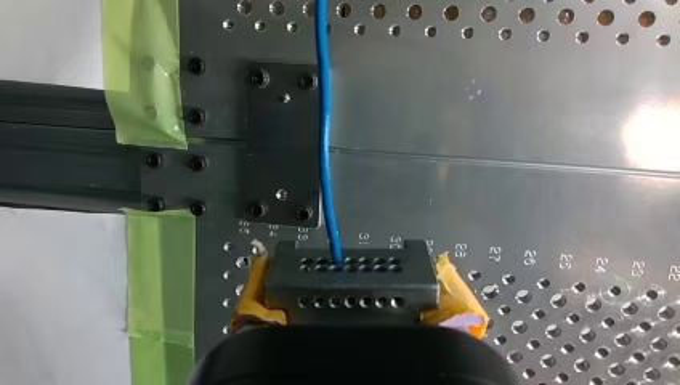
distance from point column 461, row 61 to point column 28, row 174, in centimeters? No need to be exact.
Roughly 31 centimeters.
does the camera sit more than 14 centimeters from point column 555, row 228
yes
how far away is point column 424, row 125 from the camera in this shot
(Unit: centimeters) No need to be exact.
Point column 424, row 125 sits about 28 centimeters away.
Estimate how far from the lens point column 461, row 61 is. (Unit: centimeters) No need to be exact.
Maybe 27 centimeters.
